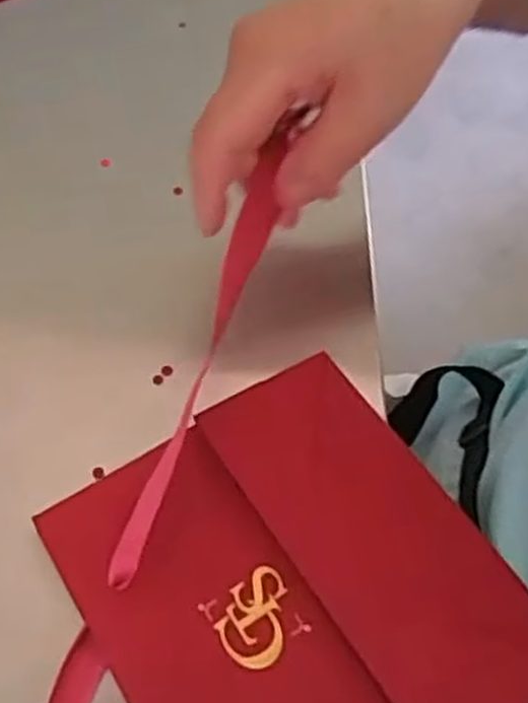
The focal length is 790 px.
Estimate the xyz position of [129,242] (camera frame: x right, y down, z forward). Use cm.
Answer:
(-8.8, -7.1, 50.2)

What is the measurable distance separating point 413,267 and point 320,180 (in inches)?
44.70

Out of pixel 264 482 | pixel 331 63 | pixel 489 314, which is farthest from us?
pixel 489 314

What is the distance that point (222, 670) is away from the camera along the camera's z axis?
0.284 meters

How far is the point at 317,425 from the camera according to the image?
12.86 inches

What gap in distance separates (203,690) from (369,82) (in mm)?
216

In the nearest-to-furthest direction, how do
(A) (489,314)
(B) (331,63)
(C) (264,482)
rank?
(B) (331,63) → (C) (264,482) → (A) (489,314)

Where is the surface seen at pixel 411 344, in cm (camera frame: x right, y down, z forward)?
(23.2, -2.0, 137.3)

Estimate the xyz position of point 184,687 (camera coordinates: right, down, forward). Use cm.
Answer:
(-2.9, 11.0, 28.0)

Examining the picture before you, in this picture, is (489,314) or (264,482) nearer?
(264,482)

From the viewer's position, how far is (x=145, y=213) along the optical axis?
497 mm

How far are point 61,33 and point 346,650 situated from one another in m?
0.383

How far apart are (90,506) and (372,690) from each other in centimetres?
11.2

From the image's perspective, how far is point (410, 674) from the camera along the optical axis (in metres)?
0.288

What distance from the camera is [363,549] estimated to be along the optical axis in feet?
1.014

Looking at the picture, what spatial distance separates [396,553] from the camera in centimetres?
31.0

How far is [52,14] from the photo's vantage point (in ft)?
1.548

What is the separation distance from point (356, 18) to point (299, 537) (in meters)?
0.190

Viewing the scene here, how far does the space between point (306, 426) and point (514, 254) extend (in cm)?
116.7

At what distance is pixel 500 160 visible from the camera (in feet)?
4.487

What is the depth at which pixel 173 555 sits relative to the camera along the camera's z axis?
11.75 inches

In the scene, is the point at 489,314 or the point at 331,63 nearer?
the point at 331,63

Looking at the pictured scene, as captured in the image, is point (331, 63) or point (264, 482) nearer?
point (331, 63)
